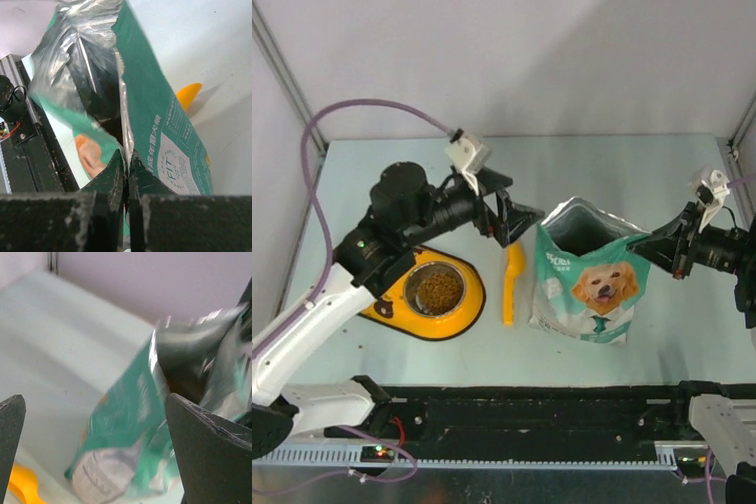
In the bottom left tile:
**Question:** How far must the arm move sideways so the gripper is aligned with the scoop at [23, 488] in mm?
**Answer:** 120 mm to the left or so.

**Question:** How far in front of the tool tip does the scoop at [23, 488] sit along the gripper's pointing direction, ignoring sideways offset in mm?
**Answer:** Close to 25 mm.

